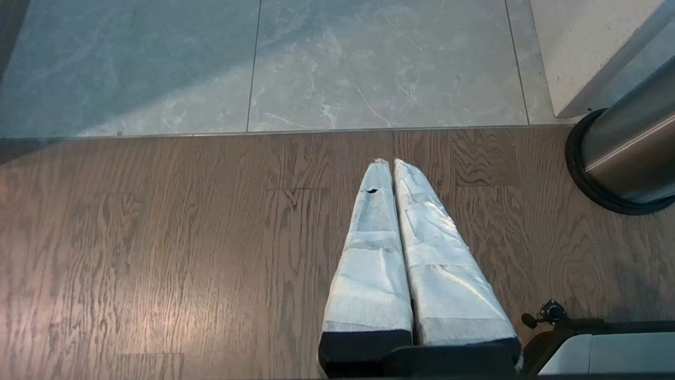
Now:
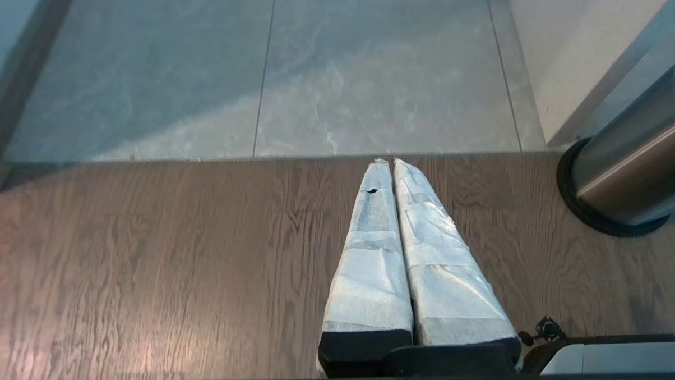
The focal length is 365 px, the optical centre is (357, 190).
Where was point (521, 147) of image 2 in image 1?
[529, 120]
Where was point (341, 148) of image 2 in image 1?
[339, 122]
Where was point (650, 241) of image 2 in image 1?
[659, 218]
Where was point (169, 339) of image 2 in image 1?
[167, 321]
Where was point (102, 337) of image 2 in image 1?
[99, 318]
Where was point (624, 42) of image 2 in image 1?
[651, 6]
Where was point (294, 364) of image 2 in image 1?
[294, 344]
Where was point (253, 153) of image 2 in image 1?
[247, 127]
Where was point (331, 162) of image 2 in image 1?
[329, 137]
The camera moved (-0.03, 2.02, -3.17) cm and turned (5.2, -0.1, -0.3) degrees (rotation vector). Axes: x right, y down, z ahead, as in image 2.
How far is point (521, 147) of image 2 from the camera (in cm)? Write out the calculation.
Match in image 1: (529, 120)
Lens distortion: small
With the camera's turn undone = (529, 120) rotated by (-5.2, 0.1, 0.3) degrees = (528, 155)
Shift in y = 155 - 147 = 8 px, too small to triangulate
Depth: about 83.3 cm
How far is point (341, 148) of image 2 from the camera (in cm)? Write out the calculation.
Match in image 1: (339, 122)
Lens distortion: small
With the camera's turn undone = (339, 122) rotated by (-5.2, 0.1, 0.3) degrees = (340, 156)
Shift in y = 156 - 148 = 8 px, too small to triangulate
Depth: about 84.5 cm
